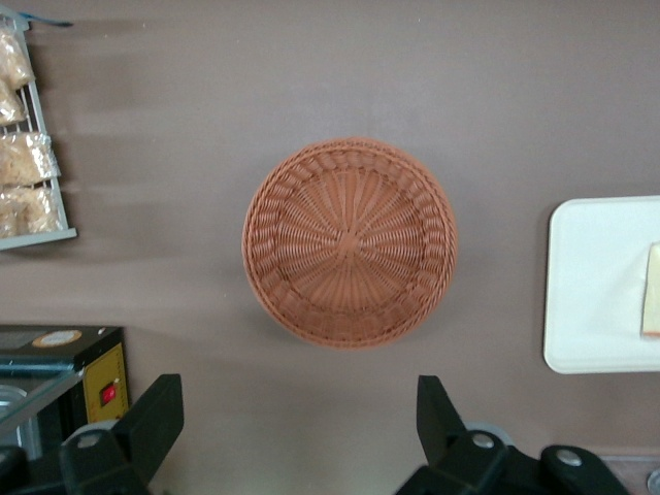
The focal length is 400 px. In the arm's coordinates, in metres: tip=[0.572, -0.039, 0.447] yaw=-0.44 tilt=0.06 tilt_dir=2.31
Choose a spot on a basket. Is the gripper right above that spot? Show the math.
Basket: pixel (349, 241)
Where the gripper would land: (339, 246)
Error right in the image ~ 0.014 m
Error up in the image ~ 0.007 m
Image right, in the arm's axes = (cos(yaw), sin(yaw)) = (cos(-0.44), sin(-0.44)) = (0.905, -0.426)
Image up, in the arm's axes = (-sin(yaw), cos(yaw)) = (0.426, 0.905)
Move = error right * image right + error up * image up = 0.014 * (0.905, -0.426) + 0.007 * (0.426, 0.905) = (0.016, 0.000) m
Target = tip + move = (0.572, -0.039) + (0.016, 0.000) = (0.588, -0.039) m
Distance to move = sqrt(0.016**2 + 0.000**2) = 0.016 m
Lined up (within 0.02 m)? 0.016 < 0.02, so yes
